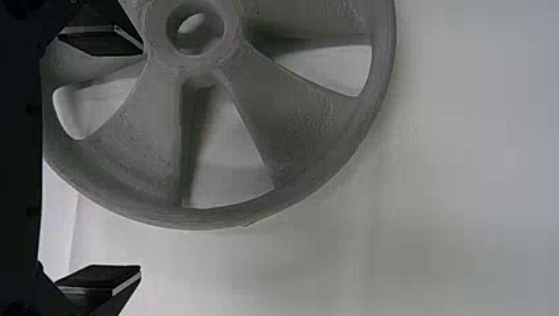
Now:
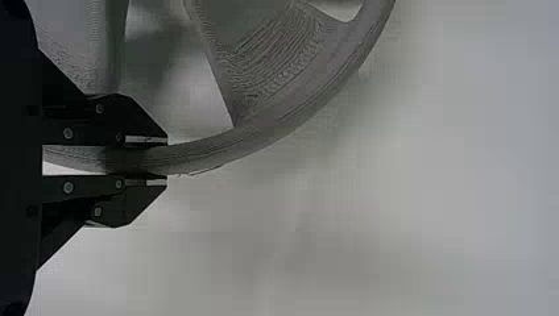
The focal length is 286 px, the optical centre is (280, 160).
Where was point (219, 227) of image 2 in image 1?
[292, 263]
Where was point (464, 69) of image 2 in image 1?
[493, 65]
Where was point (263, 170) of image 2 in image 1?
[320, 205]
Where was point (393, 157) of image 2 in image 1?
[440, 167]
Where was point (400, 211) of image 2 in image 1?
[459, 218]
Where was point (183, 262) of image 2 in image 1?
[267, 300]
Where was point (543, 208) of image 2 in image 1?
out of view
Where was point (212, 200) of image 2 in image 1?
[281, 241]
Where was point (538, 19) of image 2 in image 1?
out of view
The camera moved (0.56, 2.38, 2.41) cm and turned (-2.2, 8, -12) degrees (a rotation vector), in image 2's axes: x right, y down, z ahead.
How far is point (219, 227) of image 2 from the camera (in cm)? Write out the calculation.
In image 1: (292, 263)
Lens distortion: small
Corrected for the turn = (292, 263) rotated by (2.2, -8, 12) degrees = (232, 248)
Shift in y = 248 - 227 = 21 px
Pixels from centre = 248 - 160 = 88 px
Depth = (focal length * move down - pixels from centre * move ahead) / shift = (286 * 2.38 - 88 * 2.41) / 21 = (680.68 - 212.08) / 21 = 468.6 / 21 = 22.3 cm
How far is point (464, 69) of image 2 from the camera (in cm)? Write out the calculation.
In image 1: (493, 65)
Lens distortion: small
Corrected for the turn = (493, 65) rotated by (2.2, -8, 12) degrees = (453, 101)
Shift in y = 101 - 69 = 32 px
Pixels from centre = 101 - 160 = -59 px
Depth = (focal length * move down - pixels from centre * move ahead) / shift = (286 * 2.38 - (-59) * 2.41) / 32 = (680.68 - (-142.19)) / 32 = 822.87 / 32 = 25.7 cm
